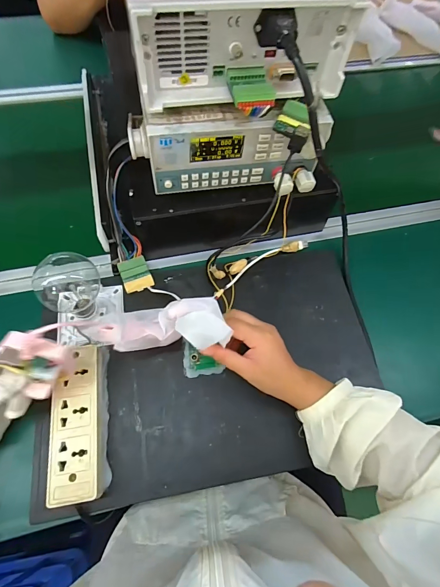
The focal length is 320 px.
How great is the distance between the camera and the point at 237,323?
1.210ft

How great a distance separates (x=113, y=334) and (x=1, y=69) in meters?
0.97

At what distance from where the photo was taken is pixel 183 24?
28.8 cm

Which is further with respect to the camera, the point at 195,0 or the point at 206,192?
the point at 206,192

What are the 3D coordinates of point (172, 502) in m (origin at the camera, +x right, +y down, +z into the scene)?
(-0.070, 0.307, 0.478)

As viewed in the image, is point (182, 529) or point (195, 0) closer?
point (195, 0)

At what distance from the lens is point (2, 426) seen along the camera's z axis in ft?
1.21

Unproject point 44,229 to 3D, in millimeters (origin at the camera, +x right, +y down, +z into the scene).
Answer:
(-499, -182, 922)

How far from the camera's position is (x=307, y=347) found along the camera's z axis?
45.6cm

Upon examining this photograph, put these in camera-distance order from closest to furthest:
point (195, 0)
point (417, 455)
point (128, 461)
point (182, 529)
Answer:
point (195, 0) < point (417, 455) < point (128, 461) < point (182, 529)

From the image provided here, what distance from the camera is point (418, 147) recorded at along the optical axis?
0.90 m

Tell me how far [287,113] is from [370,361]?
33.6 centimetres

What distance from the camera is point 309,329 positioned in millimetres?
464

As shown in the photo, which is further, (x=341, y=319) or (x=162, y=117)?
(x=341, y=319)

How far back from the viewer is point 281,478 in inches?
21.89

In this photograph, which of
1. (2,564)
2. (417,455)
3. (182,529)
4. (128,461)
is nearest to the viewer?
(417,455)

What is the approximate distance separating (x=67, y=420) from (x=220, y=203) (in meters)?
0.33

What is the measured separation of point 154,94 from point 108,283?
0.25 m

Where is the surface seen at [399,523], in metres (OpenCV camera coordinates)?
(0.169, 0.215, 0.304)

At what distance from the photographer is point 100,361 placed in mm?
411

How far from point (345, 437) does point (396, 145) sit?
2.990 feet

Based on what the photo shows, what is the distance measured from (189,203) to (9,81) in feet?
2.83

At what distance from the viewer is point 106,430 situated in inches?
15.54
